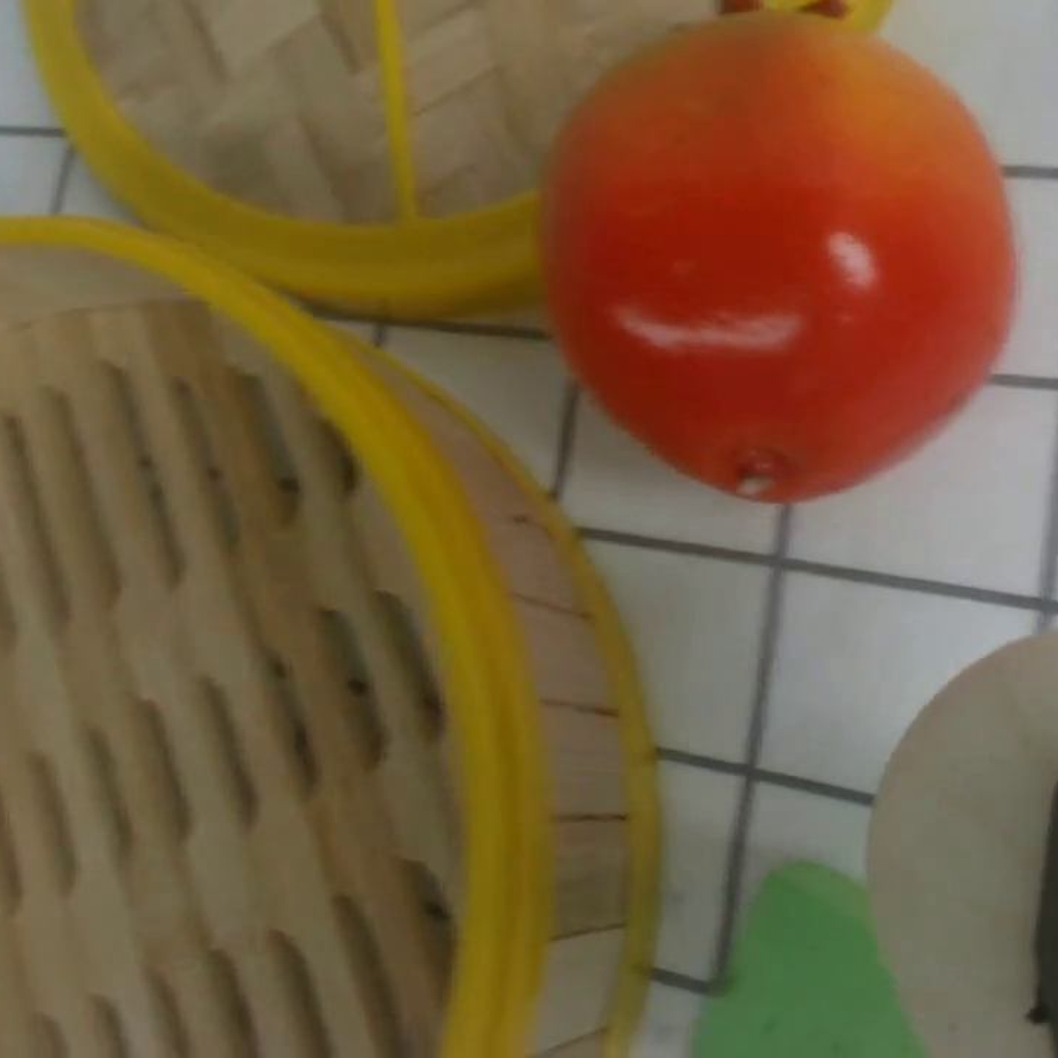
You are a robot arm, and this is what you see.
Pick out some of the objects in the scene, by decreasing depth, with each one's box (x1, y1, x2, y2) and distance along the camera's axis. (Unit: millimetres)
- bamboo steamer basket: [28, 0, 719, 316], 277 mm
- green plastic object: [692, 863, 926, 1058], 204 mm
- red tomato: [541, 13, 1015, 501], 188 mm

